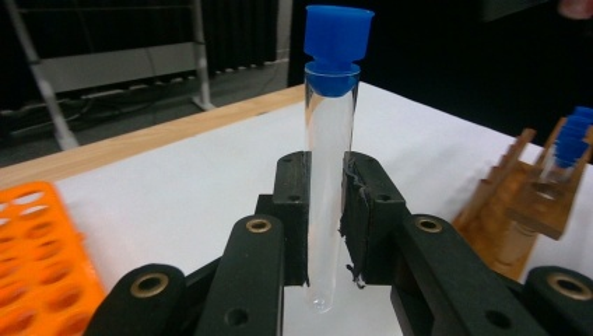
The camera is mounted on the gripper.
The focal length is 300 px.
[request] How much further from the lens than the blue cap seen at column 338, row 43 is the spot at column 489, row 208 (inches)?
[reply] 9.8
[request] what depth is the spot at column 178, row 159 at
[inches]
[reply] 14.7
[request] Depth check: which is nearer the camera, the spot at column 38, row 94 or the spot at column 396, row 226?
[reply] spot at column 396, row 226
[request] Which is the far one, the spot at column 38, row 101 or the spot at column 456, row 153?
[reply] spot at column 38, row 101
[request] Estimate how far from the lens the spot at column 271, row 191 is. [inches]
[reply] 13.3
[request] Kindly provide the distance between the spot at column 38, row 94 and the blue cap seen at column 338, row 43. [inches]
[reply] 87.7
